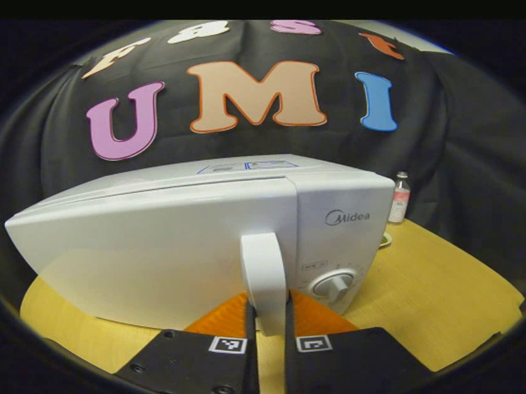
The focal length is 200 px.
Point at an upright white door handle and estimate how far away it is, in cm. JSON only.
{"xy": [263, 270], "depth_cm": 10.5}
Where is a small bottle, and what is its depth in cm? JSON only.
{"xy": [400, 199], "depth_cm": 46.9}
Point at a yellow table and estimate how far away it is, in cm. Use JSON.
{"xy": [434, 289], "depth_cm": 24.0}
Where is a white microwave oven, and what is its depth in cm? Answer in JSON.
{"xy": [169, 251], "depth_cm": 12.1}
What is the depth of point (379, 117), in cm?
51.7
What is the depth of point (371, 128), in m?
0.533
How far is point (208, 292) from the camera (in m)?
0.143
